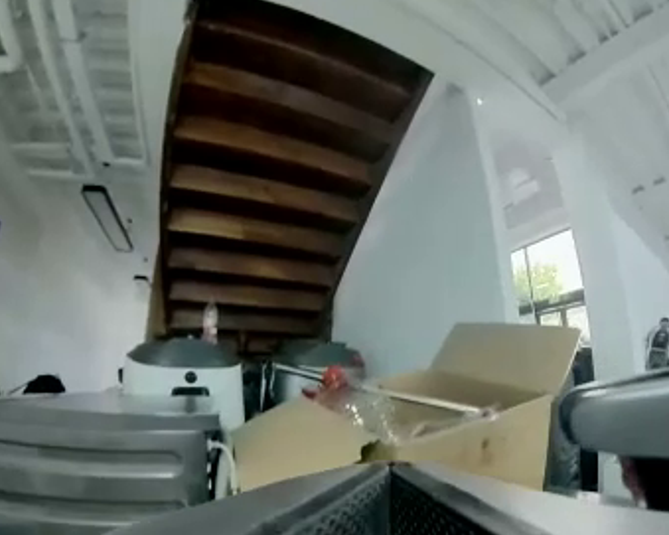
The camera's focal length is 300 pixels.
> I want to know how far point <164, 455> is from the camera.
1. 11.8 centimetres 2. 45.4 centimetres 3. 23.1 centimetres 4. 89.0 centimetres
2
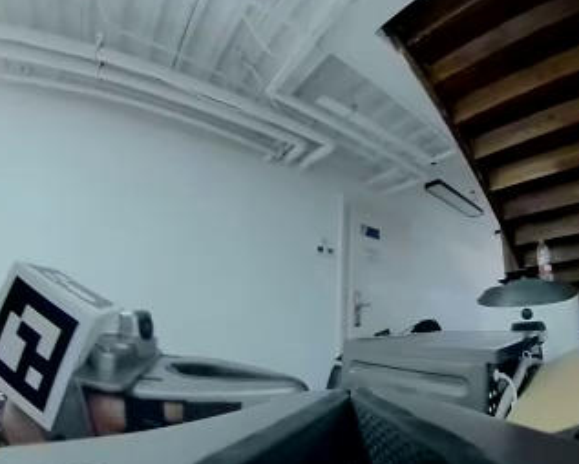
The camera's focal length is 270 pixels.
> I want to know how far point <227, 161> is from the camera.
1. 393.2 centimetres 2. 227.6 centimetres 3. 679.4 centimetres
2
